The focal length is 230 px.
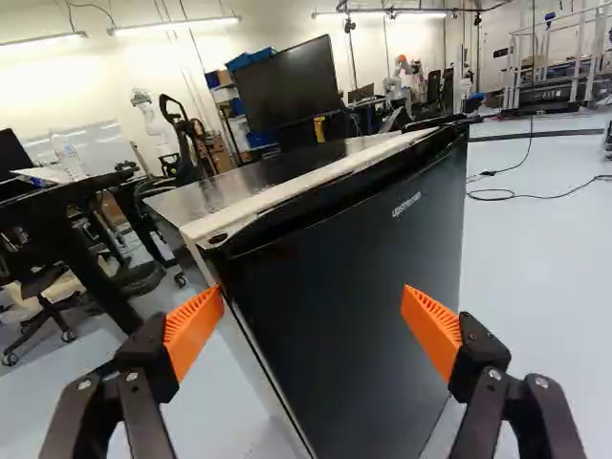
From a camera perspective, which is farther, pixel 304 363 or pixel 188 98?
pixel 188 98

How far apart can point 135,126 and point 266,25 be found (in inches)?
129.67

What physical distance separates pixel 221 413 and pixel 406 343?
29.53 inches

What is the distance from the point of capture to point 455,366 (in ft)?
0.38

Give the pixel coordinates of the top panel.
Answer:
(258,182)

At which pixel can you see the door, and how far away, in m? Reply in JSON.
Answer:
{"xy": [354, 316], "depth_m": 0.262}

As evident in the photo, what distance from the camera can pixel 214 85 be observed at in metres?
3.13

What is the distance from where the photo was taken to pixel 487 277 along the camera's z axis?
1078mm

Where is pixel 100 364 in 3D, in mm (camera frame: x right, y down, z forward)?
(-1092, 626, 1132)

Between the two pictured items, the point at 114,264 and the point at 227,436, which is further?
the point at 114,264

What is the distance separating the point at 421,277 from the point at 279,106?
323.4cm

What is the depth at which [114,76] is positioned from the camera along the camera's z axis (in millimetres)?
3390

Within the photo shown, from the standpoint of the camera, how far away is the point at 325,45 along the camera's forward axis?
2.34 metres

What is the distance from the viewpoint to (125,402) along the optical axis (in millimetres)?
91

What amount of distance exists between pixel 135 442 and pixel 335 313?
183mm

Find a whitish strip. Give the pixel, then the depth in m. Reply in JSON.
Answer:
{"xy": [301, 186], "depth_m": 0.224}

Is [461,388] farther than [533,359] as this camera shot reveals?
No

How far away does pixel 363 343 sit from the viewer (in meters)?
0.29

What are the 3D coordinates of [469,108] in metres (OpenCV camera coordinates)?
(4.450, -3.836, 6.465)

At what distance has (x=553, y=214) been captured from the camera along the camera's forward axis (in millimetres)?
1461
